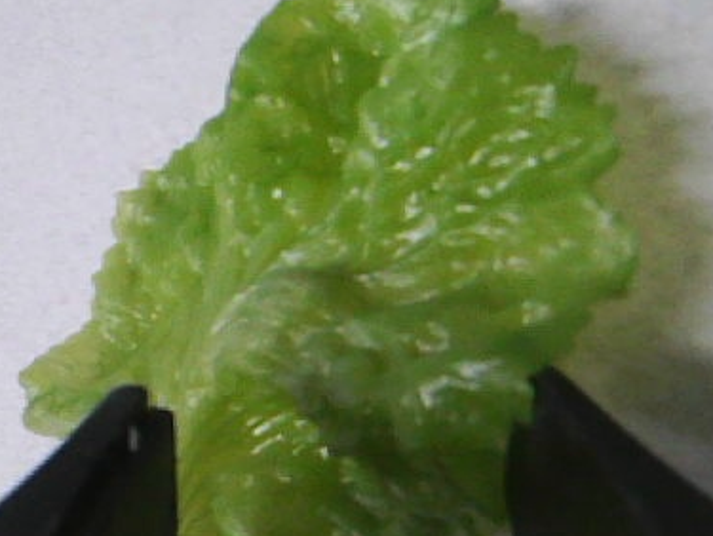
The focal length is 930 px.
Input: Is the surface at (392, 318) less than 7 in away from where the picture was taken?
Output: Yep
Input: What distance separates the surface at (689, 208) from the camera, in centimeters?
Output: 14.2
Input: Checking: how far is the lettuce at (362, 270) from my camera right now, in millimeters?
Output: 143
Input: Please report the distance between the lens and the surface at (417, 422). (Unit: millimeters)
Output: 126
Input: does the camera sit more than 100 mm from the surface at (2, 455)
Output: Yep
